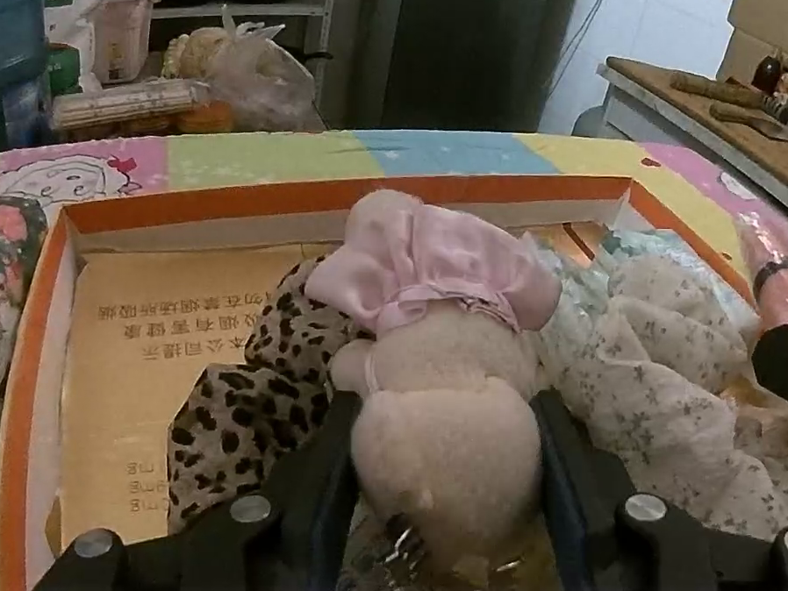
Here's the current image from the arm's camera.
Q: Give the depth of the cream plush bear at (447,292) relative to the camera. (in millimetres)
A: 113
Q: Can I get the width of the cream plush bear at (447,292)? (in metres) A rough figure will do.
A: 0.04
